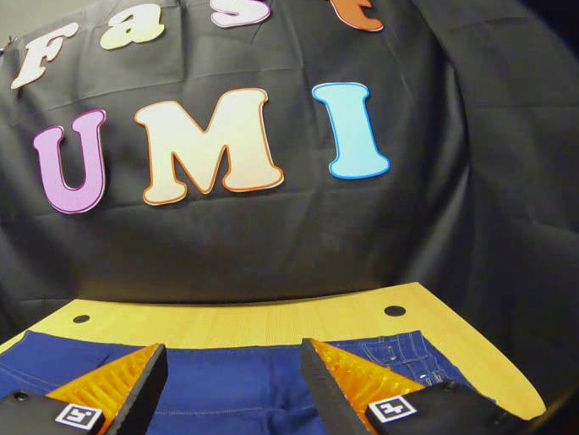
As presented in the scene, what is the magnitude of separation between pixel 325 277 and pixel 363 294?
0.131 metres

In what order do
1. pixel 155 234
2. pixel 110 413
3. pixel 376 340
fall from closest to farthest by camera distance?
pixel 110 413 < pixel 376 340 < pixel 155 234

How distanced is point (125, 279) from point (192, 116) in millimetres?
559

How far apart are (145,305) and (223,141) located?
0.569m

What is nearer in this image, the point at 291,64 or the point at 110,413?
the point at 110,413

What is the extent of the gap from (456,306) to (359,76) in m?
0.960

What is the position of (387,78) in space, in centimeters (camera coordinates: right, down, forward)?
(34.4, -50.1, 73.3)

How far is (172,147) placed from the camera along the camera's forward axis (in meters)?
0.645

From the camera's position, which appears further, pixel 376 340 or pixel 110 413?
pixel 376 340

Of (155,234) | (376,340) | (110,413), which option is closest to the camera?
(110,413)

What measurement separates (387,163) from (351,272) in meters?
0.363

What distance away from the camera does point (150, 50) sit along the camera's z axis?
613mm

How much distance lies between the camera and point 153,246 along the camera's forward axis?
2.158 feet

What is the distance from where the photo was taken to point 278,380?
37.5 centimetres

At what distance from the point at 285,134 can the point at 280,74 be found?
0.696ft

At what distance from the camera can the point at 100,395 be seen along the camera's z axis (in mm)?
67

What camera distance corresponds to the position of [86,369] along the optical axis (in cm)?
32.7

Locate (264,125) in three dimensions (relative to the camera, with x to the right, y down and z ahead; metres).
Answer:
(-0.056, -0.277, 0.687)

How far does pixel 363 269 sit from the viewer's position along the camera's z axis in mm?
760

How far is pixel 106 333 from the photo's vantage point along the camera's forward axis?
481 millimetres

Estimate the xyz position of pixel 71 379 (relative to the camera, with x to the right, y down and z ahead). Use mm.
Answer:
(-374, 341, 284)

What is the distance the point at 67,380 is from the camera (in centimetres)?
27.7

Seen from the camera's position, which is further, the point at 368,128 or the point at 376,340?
the point at 368,128
